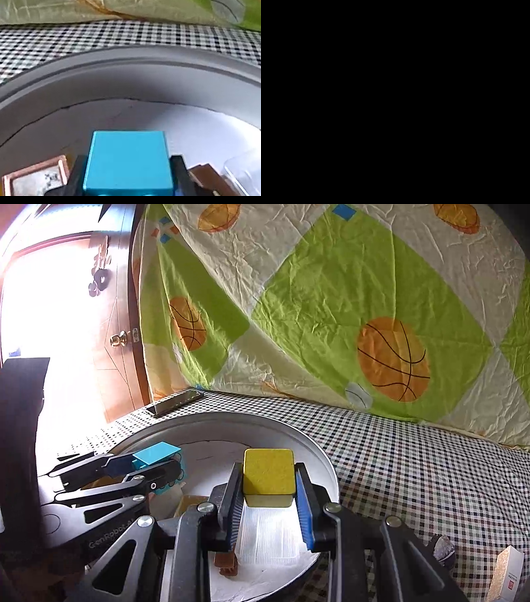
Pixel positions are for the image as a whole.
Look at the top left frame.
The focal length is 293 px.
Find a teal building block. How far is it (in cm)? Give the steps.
Location: (127, 170)
Edge pixels: (81, 188), (174, 188)
Size in pixels = 174 - 81 = 93 px
Actual size: about 3.2 cm
Distance from the camera = focal length * actual size / size in pixels = 293 * 3.2 / 93 = 10.1 cm
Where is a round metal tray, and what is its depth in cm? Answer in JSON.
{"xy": [50, 94], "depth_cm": 22.8}
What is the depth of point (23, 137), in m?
0.217
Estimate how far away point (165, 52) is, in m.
0.241
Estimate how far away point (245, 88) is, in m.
0.228
